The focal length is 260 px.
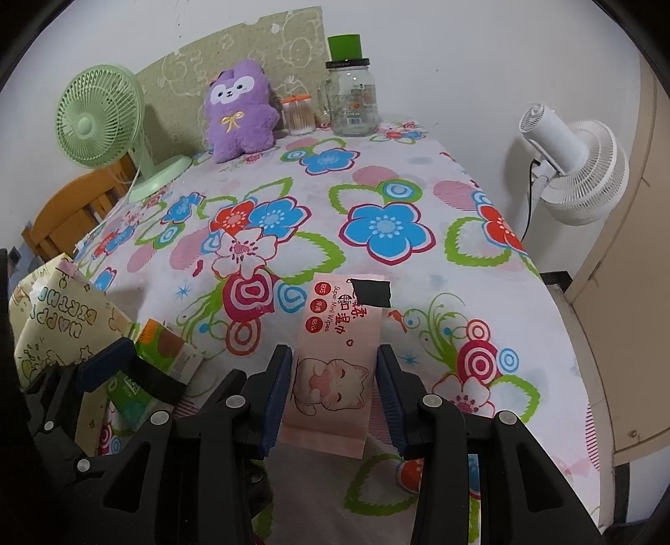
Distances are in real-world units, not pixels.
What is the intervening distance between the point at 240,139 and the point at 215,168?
0.070 meters

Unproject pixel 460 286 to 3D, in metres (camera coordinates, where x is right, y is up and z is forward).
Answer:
(0.091, 0.001, 0.168)

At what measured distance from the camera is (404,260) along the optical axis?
19.1cm

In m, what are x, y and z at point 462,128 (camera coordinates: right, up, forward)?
(0.309, 0.378, 0.473)

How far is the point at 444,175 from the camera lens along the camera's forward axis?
27.0 centimetres

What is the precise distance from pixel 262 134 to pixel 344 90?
0.529 ft

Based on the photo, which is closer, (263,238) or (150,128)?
(263,238)

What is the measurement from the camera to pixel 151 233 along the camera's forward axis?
291 mm

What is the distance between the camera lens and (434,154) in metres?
0.314

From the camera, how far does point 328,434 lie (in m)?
0.103

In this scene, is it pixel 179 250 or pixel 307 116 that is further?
pixel 307 116

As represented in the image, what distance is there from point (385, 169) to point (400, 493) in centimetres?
31.8

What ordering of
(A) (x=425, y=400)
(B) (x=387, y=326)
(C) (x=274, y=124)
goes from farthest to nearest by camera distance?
(C) (x=274, y=124) > (B) (x=387, y=326) > (A) (x=425, y=400)

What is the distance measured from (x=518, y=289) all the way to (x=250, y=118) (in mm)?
460

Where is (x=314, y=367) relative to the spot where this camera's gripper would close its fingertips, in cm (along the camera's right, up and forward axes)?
(-1.0, -0.1, -1.3)

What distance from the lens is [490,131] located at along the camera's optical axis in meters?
0.466

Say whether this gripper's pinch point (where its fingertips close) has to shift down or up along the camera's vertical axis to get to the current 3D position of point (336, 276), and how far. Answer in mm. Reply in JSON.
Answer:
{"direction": "up", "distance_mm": 42}

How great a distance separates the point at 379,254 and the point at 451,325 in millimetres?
79

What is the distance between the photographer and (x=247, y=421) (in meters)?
0.072

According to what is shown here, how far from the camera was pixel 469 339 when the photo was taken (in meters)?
0.143

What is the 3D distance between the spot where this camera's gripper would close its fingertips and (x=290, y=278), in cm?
8.6

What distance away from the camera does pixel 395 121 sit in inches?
17.07

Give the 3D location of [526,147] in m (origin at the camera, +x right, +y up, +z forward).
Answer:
(0.523, 0.378, 0.474)

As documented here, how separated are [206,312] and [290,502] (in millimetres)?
148

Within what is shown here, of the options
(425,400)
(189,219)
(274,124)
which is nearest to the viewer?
(425,400)

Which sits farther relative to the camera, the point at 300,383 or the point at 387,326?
the point at 387,326

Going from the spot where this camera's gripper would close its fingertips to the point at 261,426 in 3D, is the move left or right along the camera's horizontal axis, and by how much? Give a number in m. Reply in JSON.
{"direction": "left", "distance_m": 0.023}
